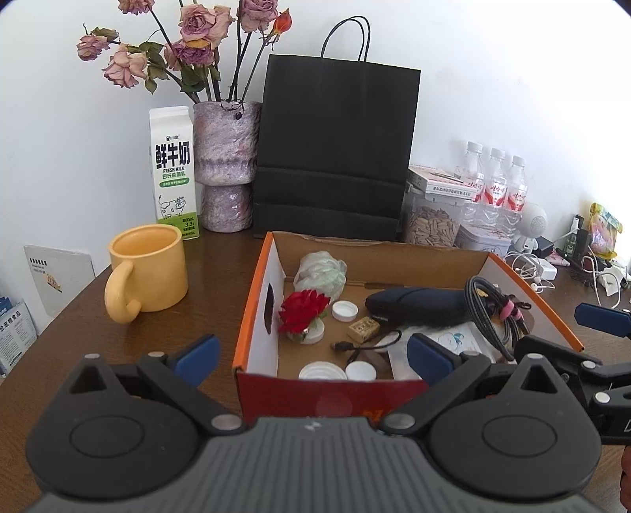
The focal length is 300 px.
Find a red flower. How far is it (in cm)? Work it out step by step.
Position in the image: (305, 305)
Edges: (279, 330), (317, 292)
Size in pixels = sqrt((317 - 279)^2 + (330 - 292)^2) = 54 px
Actual size ≈ 5.4 cm
Depth = focal length * actual size / size in pixels = 300 * 5.4 / 54 = 30.0 cm
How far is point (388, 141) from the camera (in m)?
0.438
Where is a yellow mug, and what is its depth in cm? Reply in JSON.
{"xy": [148, 278], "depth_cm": 28.9}
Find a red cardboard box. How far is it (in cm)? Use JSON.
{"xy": [437, 264], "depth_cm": 39.3}
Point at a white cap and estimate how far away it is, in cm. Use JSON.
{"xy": [358, 371], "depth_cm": 25.4}
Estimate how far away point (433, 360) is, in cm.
10.6
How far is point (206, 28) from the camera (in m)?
0.284
